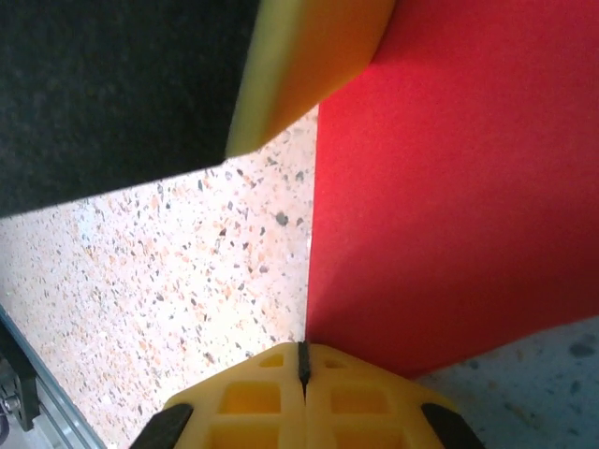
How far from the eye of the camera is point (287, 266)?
9.3 centimetres

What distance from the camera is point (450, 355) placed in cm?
7.1

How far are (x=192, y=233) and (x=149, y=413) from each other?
104 millimetres

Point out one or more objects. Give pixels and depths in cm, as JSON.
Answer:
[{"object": "paper", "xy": [449, 215], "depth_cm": 6.4}]

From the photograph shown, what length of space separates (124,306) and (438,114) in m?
0.146

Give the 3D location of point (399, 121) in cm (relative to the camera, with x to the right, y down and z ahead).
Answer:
(1.8, -1.9, 6.5)

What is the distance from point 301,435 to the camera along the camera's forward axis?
0.054m

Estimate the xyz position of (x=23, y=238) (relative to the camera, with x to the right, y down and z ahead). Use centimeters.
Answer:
(-16.7, 0.6, 21.8)

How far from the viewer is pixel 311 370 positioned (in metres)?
0.074

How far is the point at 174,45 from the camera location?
3.5 cm

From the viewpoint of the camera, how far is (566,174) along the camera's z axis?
0.174ft

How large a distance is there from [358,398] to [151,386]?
0.398ft

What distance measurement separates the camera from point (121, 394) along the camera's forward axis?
180 millimetres

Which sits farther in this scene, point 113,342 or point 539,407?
point 113,342

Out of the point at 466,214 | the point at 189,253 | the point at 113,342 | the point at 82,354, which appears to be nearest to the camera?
the point at 466,214

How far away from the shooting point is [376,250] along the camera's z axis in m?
0.074

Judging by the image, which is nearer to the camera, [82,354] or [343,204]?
[343,204]

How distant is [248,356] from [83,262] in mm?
107
